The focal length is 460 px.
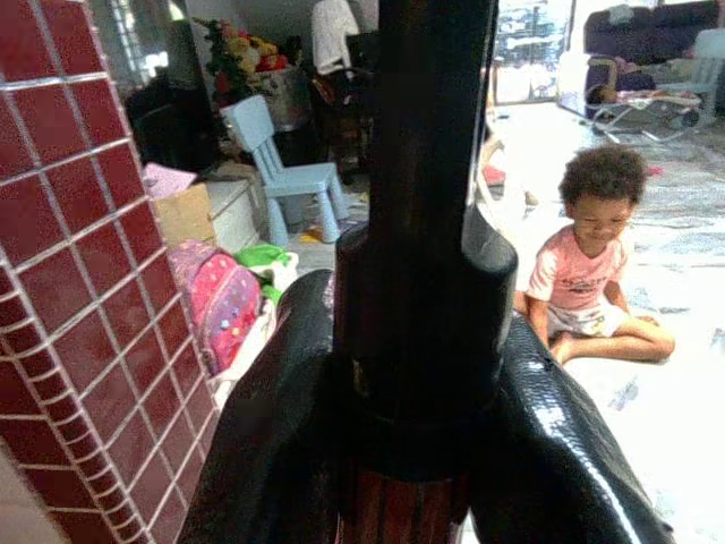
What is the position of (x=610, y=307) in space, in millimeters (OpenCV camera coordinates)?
(633, 99, 1193)

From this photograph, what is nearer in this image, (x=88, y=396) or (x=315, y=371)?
(x=315, y=371)

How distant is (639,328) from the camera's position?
1149mm

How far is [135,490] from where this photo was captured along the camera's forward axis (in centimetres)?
38.5

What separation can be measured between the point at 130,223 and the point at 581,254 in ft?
3.356

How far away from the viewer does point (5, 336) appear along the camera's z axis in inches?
11.34

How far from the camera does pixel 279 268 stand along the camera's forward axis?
0.921 metres

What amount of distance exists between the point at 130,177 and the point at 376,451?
40.3 centimetres

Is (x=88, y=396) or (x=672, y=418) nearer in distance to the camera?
(x=88, y=396)

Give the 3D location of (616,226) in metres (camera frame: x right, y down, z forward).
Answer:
(0.561, -0.098, 1.029)

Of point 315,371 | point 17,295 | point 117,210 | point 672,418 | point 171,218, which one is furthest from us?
point 672,418

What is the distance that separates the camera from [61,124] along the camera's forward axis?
1.044 feet

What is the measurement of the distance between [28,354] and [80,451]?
3.56 inches

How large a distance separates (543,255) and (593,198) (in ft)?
0.660

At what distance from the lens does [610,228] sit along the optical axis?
103.2 cm

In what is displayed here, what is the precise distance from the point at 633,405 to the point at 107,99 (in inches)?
44.37

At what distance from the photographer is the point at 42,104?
301mm

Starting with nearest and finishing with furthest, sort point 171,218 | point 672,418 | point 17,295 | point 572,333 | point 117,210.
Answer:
point 17,295 < point 117,210 < point 171,218 < point 672,418 < point 572,333

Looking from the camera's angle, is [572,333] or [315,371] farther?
[572,333]

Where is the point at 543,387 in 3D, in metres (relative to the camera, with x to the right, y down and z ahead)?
(0.024, 0.016, 0.062)

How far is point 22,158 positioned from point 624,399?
116.0 centimetres

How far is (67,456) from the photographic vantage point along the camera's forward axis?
1.108 ft

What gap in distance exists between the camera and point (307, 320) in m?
0.073
